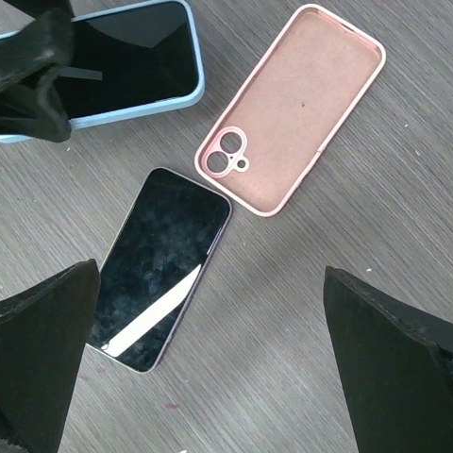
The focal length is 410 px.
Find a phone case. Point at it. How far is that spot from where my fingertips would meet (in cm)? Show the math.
Where the fingertips would meet: pixel (208, 274), depth ≈ 14.9 cm
Phone case: pixel (318, 68), depth ≈ 30.1 cm
Ahead = object depth − fingertip depth = 30.1 − 14.9 = 15.2 cm
Right of the fingertips ≈ 7.9 cm
Down from the fingertips ≈ -13.5 cm
Distance = √(ahead² + right² + down²) = √(15.2² + 7.9² + (-13.5)²) = 21.8 cm
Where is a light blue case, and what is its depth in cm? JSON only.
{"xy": [171, 104], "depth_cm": 25.8}
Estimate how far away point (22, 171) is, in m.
0.333
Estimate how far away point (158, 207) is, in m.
0.309
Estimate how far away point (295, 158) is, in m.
0.300
